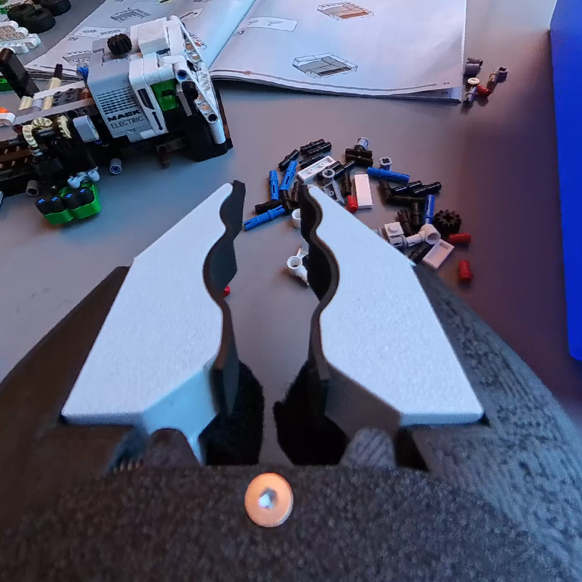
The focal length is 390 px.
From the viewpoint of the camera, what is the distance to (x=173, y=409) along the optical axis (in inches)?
2.70

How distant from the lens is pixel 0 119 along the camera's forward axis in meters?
0.288

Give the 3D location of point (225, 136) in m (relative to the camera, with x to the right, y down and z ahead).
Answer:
(-0.044, -0.101, 0.241)

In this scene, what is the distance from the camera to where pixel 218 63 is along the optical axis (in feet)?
0.935

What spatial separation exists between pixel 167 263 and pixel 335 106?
8.51 inches

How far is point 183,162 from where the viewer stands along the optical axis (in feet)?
0.818

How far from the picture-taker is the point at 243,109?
270 millimetres

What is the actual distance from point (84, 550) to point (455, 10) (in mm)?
395

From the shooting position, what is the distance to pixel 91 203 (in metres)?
0.223

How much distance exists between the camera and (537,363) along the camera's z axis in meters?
0.169

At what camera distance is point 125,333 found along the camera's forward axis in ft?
0.257

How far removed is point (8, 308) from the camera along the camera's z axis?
20.9 cm

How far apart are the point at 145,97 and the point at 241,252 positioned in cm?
10.2

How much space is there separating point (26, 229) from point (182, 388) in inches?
9.00

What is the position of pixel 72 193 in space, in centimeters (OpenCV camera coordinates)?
(-12.8, -5.8, 21.7)

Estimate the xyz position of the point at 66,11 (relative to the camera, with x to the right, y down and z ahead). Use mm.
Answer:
(-257, -318, 391)
